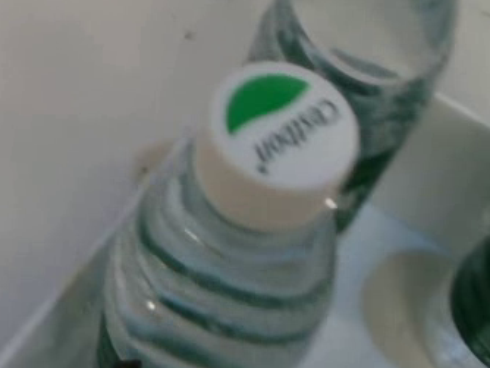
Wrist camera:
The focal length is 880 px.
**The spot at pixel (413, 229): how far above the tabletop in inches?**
0.0 in.

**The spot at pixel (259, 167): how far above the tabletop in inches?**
7.3 in.

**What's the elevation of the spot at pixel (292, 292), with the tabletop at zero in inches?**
5.5 in.

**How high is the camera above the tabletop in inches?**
12.9 in.

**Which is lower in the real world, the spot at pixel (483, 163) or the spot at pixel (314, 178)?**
The spot at pixel (483, 163).

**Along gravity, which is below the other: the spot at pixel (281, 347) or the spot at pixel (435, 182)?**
The spot at pixel (435, 182).

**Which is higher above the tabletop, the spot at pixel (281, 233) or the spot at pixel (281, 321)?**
The spot at pixel (281, 233).

